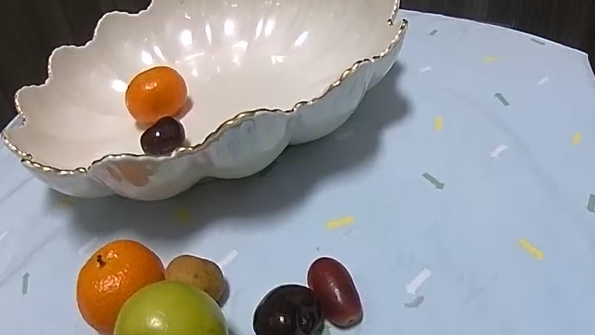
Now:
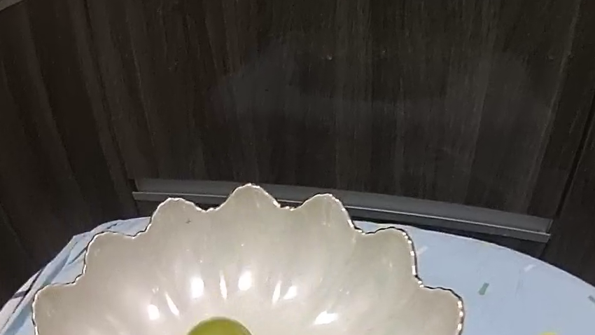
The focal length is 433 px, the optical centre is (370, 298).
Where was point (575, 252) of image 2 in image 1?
hidden
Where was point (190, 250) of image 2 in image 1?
[181, 15]
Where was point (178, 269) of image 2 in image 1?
[169, 28]
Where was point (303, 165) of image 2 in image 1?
out of view
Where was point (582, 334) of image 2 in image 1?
[525, 58]
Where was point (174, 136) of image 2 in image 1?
out of view
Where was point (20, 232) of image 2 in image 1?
hidden
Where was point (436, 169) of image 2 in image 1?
out of view
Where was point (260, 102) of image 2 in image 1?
out of view
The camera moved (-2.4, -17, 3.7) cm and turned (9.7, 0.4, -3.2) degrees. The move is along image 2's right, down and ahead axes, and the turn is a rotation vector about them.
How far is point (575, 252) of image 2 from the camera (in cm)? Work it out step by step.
Match in image 1: hidden, so can't triangulate
Depth ≈ 52.6 cm
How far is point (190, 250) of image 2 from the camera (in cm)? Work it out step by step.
Match in image 1: (181, 15)
Lens distortion: too large to triangulate
Depth ≈ 30.6 cm
